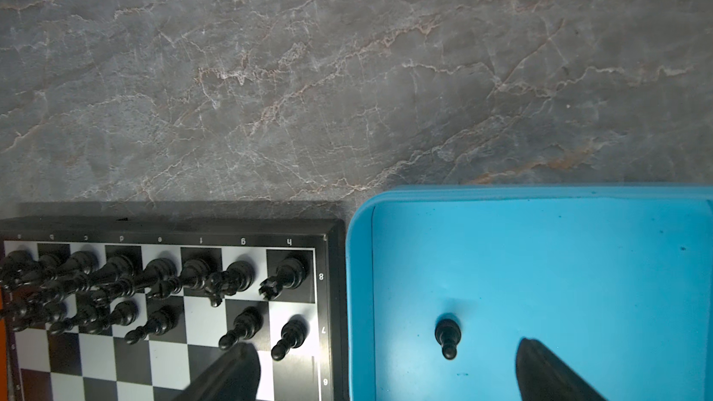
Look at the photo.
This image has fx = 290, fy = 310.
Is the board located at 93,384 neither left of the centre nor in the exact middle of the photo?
no
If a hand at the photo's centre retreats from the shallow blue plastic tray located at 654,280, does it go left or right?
left
